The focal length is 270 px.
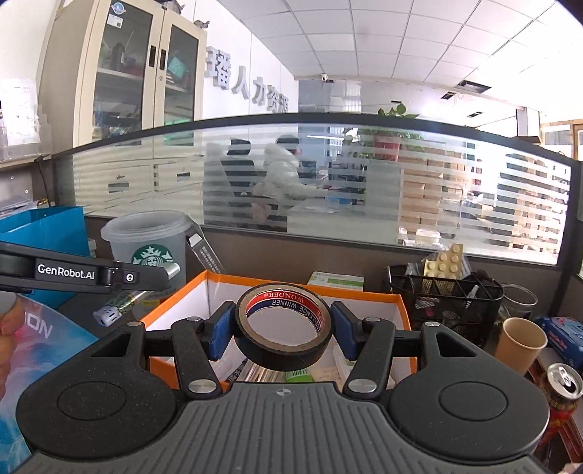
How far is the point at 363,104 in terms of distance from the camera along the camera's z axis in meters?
4.37

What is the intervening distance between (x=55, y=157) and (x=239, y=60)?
7.763ft

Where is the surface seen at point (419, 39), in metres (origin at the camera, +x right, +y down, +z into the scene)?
(1.631, -2.383, 2.224)

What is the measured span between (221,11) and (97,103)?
6.874 ft

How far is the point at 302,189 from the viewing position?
0.47 metres

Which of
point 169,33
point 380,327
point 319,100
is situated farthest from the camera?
point 319,100

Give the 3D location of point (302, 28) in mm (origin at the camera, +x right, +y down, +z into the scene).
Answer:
(249, -2458, 2421)

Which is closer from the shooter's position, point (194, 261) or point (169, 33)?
point (194, 261)

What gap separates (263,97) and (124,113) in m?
2.65

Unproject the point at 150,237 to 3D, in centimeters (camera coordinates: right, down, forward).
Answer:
(-19.0, -0.7, 36.5)

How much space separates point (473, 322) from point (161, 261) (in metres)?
0.49

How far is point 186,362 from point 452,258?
456 mm

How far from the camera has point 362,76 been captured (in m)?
3.93

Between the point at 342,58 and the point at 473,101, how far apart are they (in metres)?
2.73

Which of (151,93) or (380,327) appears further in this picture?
(151,93)

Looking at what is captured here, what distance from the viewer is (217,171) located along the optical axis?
1.660 feet

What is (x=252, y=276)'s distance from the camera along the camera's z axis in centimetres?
53.5

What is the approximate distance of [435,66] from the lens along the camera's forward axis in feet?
9.50

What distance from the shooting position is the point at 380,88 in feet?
13.65

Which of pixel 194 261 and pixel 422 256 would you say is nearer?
pixel 422 256

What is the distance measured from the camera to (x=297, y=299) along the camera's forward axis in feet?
0.48

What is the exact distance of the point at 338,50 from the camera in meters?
2.99

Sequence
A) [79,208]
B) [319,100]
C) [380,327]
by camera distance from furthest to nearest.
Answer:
[319,100], [79,208], [380,327]
